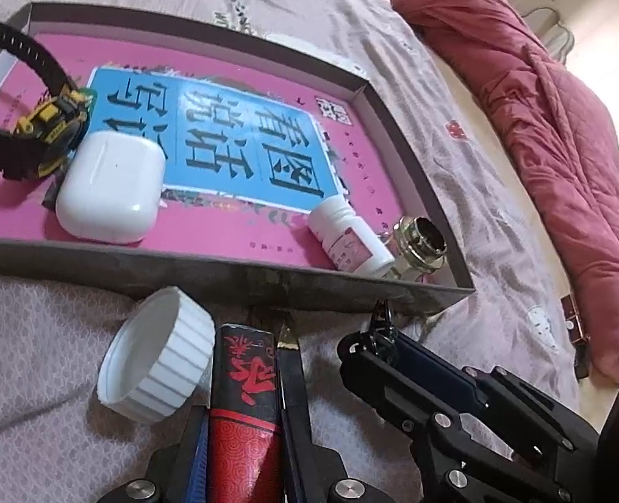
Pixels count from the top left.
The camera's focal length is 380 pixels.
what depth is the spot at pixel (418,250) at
About 0.210 metres
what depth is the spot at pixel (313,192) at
About 0.237 metres
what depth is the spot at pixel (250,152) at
About 0.227 metres
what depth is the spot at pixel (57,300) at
About 0.115 metres
